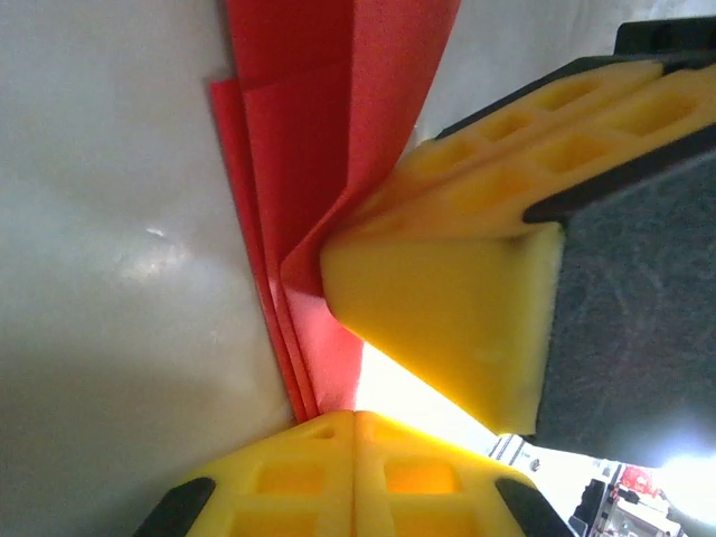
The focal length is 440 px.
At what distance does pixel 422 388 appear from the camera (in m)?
0.130

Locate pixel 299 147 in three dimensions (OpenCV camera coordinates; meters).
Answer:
(-0.008, -0.018, 0.064)

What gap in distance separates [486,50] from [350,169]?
0.061 metres

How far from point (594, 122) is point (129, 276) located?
0.066 metres

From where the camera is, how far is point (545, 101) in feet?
0.264

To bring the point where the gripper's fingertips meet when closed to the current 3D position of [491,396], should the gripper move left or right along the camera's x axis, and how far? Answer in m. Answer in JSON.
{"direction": "right", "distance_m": 0.019}

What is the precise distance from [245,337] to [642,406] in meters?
0.059

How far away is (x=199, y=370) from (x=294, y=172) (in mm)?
33

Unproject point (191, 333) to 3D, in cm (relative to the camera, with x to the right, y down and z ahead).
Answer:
(-2.3, 0.9, 6.4)

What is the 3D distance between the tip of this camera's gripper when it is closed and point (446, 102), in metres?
0.075

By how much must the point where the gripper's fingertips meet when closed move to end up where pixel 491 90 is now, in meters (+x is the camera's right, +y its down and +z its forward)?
(0.035, -0.081, 0.018)

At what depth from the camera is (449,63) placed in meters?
0.094

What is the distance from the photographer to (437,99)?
3.73 inches

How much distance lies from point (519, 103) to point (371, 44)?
37mm

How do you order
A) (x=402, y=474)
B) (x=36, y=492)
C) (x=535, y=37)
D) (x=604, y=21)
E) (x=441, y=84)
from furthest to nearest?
1. (x=604, y=21)
2. (x=535, y=37)
3. (x=441, y=84)
4. (x=402, y=474)
5. (x=36, y=492)

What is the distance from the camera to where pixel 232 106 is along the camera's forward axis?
57mm

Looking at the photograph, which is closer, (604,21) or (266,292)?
(266,292)

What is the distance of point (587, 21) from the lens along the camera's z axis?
15.2 centimetres

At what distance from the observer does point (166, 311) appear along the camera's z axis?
0.059 m

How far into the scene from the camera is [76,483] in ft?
0.185

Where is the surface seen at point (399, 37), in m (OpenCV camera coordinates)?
(0.007, -0.034, 0.063)

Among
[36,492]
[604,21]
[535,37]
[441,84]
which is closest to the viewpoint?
[36,492]

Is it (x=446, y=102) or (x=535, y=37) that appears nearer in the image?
(x=446, y=102)

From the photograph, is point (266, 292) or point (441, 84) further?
point (441, 84)

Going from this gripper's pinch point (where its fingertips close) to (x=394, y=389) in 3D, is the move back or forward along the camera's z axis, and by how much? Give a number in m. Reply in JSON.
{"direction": "forward", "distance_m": 0.023}

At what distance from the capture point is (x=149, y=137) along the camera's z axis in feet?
0.169
